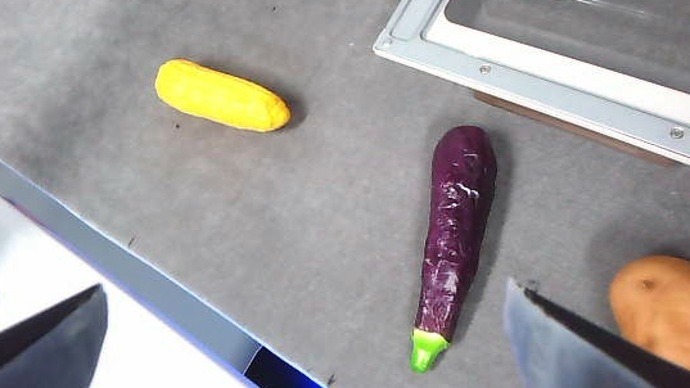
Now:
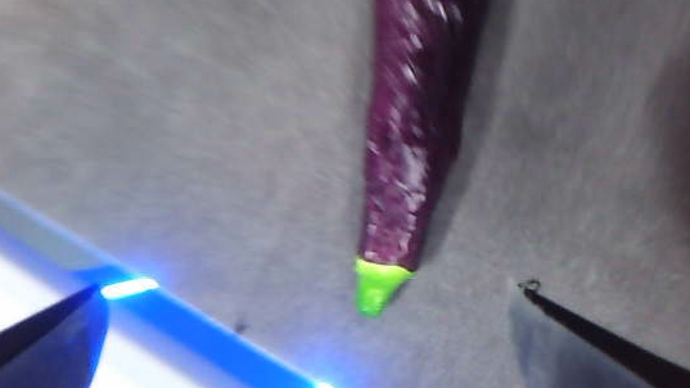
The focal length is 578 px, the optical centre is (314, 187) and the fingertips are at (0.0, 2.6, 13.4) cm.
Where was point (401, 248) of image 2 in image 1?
[441, 323]
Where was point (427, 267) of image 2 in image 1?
[455, 346]
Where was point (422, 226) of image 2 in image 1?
[454, 312]
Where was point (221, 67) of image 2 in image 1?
[336, 216]
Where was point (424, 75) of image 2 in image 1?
[459, 223]
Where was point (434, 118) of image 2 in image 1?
[464, 248]
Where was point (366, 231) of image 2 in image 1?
[421, 311]
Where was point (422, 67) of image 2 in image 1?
[458, 219]
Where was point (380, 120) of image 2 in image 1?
[433, 245]
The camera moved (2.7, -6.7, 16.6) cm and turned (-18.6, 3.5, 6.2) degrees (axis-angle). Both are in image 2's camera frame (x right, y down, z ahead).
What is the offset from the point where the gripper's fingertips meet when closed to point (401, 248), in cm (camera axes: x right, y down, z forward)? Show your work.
Same point in image 1: (441, 323)
Lens distortion: small
Without the rotation = (441, 323) rotated by (18.6, -3.5, -6.2) degrees = (406, 120)
Parallax in y = 120 - 248 = -128 px
Pixels from centre = 120 - 187 = -67 px
Depth = (focal length · move down - pixels from centre · move ahead) / parallax = (578 · (-6.7) - (-67) · 16.6) / (-128) = (-3872.6 - (-1112.2)) / (-128) = -2760.4 / (-128) = 21.6 cm
Right of the camera = (x - centre x) · depth / focal length = (401 - 314) · 21.6 / 578 = 3.3 cm
Down from the camera = (y - centre y) · depth / focal length = (248 - 187) · 21.6 / 578 = 2.3 cm
From the fingertips = (right, down, depth) - fingertips = (3.3, 2.3, 21.6) - (0.0, 2.6, 13.4) = (3.3, -0.3, 8.2) cm
Would closing now pinch that exact spot? no
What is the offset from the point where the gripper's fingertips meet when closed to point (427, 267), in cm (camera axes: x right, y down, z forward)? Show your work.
Same point in image 1: (455, 346)
Lens distortion: small
Without the rotation = (455, 346) rotated by (18.6, -3.5, -6.2) degrees = (420, 141)
Parallax in y = 141 - 267 = -126 px
Pixels from centre = 141 - 187 = -46 px
Depth = (focal length · move down - pixels from centre · move ahead) / parallax = (578 · (-6.7) - (-46) · 16.6) / (-126) = (-3872.6 - (-763.6)) / (-126) = -3109 / (-126) = 24.7 cm
Right of the camera = (x - centre x) · depth / focal length = (427 - 314) · 24.7 / 578 = 4.8 cm
Down from the camera = (y - centre y) · depth / focal length = (267 - 187) · 24.7 / 578 = 3.4 cm
From the fingertips = (right, down, depth) - fingertips = (4.8, 3.4, 24.7) - (0.0, 2.6, 13.4) = (4.8, 0.8, 11.3) cm
Would closing now pinch that exact spot? no
